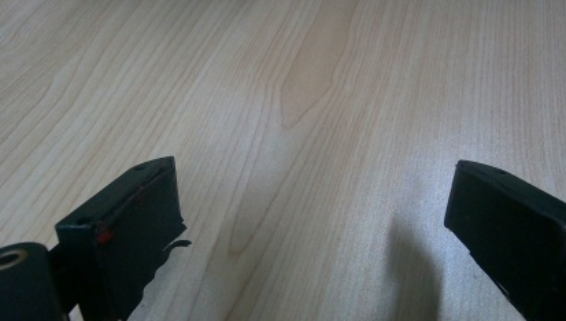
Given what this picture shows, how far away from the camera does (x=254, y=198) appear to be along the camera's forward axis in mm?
120

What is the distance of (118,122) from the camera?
0.143 meters

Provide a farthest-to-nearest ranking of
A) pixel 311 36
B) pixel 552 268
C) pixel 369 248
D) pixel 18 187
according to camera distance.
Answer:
1. pixel 311 36
2. pixel 18 187
3. pixel 369 248
4. pixel 552 268

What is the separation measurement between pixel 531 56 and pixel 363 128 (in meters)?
0.097

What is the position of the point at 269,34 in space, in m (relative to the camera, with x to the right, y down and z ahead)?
(-0.008, -0.070, 0.165)

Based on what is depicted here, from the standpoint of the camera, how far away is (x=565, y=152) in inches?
4.77

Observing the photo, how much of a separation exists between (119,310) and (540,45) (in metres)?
0.209

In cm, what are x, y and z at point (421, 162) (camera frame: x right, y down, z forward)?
(5.7, 0.1, 12.3)

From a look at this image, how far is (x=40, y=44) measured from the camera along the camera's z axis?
175 mm

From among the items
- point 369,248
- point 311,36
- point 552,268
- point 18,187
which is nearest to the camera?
point 552,268

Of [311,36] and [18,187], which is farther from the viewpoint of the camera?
[311,36]

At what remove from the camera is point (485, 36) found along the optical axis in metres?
0.155

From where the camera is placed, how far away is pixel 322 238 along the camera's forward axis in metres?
0.111

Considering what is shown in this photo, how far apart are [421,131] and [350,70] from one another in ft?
0.151

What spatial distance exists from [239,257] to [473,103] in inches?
4.86

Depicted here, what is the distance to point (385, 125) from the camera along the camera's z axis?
5.22 inches

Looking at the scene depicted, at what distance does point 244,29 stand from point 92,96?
3.46 inches

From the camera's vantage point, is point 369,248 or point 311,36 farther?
point 311,36

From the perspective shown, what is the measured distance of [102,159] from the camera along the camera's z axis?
0.134m

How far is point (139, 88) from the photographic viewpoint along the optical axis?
0.153 meters

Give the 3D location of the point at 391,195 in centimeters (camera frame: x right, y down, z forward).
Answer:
(4.3, 1.4, 11.7)

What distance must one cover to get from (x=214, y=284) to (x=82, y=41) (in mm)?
161

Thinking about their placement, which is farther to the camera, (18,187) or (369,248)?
(18,187)
